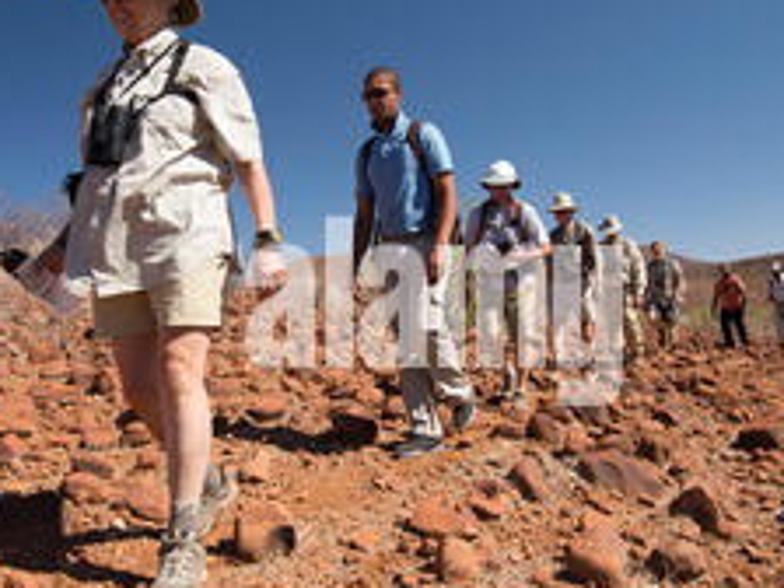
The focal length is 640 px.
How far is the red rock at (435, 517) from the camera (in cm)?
227.9
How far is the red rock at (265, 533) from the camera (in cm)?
209.2
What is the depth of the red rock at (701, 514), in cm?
247.5
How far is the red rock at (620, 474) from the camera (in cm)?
278.8
